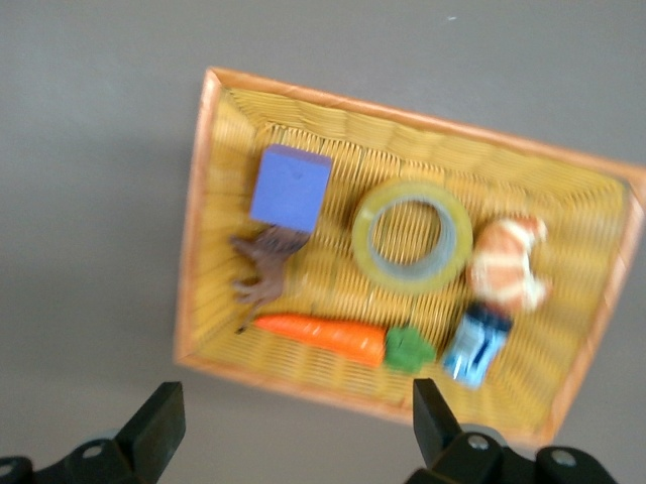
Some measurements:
In the end effector's frame, the yellow wicker tray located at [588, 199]'s up/down displacement from the approach line is 0.08 m up.
The tape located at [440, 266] lies ahead of the gripper tips, along the gripper axis, by 0.22 m.
The approach depth from the fingertips to the yellow wicker tray is about 0.21 m.
